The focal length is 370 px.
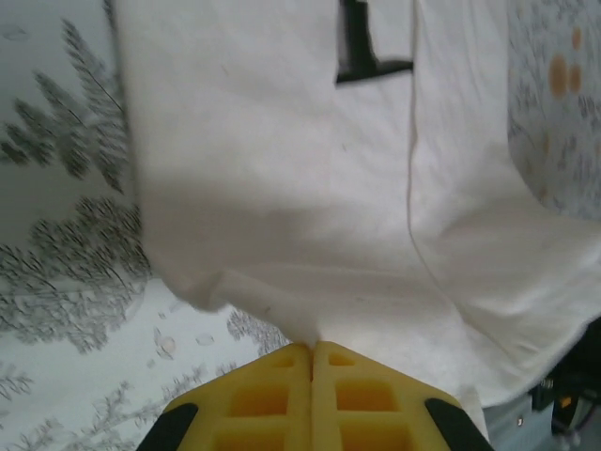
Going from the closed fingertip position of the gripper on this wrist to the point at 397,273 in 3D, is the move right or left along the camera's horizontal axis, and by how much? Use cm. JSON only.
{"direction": "right", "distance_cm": 5.8}

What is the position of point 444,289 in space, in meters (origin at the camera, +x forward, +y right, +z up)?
(0.224, 0.086, -0.039)

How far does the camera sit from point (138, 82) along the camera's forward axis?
14.0 centimetres

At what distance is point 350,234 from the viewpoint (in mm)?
210

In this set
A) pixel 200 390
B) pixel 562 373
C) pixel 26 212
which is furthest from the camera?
pixel 562 373

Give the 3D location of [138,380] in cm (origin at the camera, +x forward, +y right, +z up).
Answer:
(15.2, -6.9, -6.4)

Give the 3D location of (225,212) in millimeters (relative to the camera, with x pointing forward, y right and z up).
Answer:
(165, -35, 6)

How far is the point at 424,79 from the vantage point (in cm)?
23.4

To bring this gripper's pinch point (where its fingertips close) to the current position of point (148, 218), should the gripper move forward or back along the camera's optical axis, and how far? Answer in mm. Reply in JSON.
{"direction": "forward", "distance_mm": 54}

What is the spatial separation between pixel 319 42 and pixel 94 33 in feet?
0.34

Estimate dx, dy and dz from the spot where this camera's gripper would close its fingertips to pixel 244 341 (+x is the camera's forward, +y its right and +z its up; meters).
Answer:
(0.085, -0.031, -0.022)

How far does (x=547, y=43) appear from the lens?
0.33 m

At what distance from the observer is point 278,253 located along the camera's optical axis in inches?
7.22

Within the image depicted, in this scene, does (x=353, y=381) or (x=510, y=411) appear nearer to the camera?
(x=353, y=381)

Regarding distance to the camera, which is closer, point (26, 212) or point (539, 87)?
point (26, 212)

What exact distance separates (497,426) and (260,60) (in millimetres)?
365

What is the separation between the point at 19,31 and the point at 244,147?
87 mm

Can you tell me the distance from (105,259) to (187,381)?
2.62 inches

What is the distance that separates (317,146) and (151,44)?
0.286 feet

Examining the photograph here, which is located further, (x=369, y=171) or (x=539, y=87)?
(x=539, y=87)

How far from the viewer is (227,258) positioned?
6.60 inches

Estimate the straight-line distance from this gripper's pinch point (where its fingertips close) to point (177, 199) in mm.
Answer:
92

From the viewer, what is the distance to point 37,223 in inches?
4.99

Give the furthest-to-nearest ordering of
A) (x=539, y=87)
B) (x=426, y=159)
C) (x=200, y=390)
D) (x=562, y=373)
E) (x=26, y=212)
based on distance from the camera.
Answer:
(x=562, y=373) > (x=539, y=87) > (x=426, y=159) > (x=26, y=212) > (x=200, y=390)

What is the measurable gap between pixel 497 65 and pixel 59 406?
1.128 feet

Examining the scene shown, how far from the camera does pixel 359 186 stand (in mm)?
209

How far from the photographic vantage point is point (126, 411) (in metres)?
0.15
